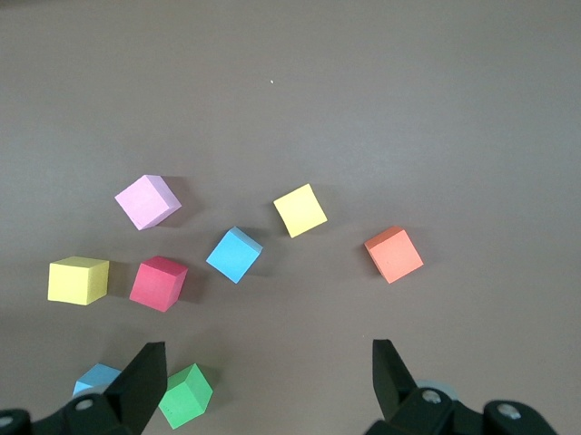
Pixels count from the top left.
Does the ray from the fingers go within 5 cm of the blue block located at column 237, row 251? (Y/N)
N
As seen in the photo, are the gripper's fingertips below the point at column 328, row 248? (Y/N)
Y.
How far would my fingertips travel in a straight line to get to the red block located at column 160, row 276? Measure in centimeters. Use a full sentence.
The straight-line distance between the gripper tips and the red block located at column 160, row 276 is 42.4 cm.
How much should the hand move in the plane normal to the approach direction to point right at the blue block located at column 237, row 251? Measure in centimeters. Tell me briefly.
You'd move 7.0 cm left and 3.2 cm down.
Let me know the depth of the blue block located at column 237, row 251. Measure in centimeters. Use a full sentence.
The camera sees the blue block located at column 237, row 251 at a depth of 53.3 cm.
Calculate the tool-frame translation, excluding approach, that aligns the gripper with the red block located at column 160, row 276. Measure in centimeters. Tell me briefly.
Shift 19.0 cm left and 7.3 cm down.
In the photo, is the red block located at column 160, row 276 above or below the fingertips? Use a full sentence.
In the photo, the red block located at column 160, row 276 is above the fingertips.
